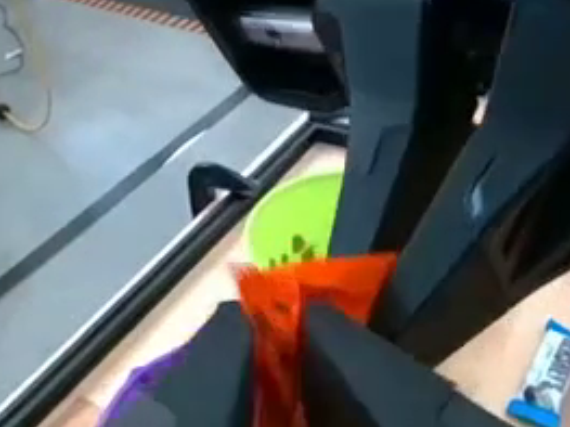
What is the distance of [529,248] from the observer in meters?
0.140

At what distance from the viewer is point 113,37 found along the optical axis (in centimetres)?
315.1

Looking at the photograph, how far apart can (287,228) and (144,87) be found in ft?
7.591

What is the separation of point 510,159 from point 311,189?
42.9 cm

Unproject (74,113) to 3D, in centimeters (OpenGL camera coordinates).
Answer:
(-81.5, 38.5, -263.9)

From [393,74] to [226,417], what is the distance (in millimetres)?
93

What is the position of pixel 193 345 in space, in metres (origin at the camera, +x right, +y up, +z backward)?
(-0.012, -0.016, -0.087)

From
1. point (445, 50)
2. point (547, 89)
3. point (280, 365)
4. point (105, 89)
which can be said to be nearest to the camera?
point (280, 365)

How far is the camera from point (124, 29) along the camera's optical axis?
10.517ft

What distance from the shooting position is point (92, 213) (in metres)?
2.127

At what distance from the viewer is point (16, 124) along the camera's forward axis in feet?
8.571

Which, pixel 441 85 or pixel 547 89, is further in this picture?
pixel 441 85

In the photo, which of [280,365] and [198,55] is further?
[198,55]

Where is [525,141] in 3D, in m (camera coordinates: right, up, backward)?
(0.041, 0.012, -0.127)

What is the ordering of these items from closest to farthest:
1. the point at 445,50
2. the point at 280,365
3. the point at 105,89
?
the point at 280,365 < the point at 445,50 < the point at 105,89

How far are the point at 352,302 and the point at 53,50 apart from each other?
326.5 cm

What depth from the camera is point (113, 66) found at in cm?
292.9

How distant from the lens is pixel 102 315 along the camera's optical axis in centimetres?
59.3

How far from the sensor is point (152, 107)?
261.2cm

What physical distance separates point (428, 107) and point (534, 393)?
42.3 centimetres

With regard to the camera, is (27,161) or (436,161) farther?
(27,161)

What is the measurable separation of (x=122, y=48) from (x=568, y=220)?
122.31 inches

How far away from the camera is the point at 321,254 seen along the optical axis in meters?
0.592
